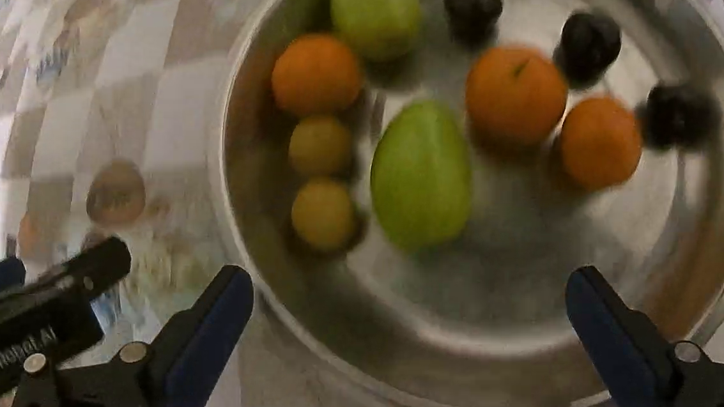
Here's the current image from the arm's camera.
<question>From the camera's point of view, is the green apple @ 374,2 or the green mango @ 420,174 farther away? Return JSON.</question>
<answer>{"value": "green apple"}</answer>
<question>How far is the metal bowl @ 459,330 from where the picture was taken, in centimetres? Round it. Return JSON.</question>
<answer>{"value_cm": 14}</answer>
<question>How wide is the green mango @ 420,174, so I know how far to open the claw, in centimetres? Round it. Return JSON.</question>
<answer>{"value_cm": 3}</answer>
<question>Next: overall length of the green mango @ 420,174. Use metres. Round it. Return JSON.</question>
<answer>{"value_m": 0.05}</answer>
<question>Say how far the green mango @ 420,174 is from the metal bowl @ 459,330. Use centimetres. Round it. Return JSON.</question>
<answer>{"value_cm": 6}</answer>
